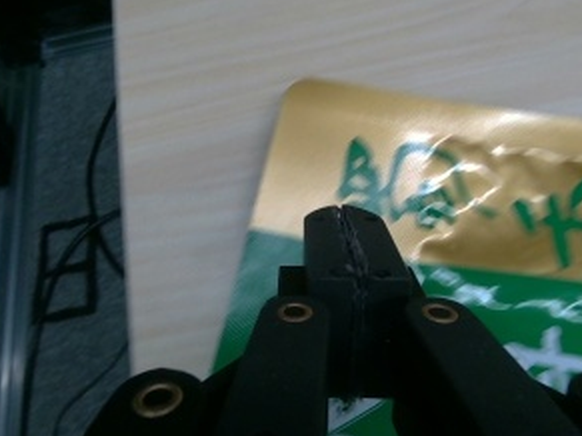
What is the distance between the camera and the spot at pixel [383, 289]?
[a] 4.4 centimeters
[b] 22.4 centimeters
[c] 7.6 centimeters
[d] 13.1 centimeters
c
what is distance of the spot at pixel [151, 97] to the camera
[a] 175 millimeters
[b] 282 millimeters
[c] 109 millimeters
a
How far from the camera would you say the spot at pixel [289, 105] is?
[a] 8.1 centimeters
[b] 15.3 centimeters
b
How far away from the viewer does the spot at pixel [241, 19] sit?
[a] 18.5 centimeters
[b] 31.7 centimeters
a
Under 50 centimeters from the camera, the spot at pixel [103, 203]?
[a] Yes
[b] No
b
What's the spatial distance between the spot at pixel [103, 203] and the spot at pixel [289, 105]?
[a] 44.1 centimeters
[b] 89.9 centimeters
b
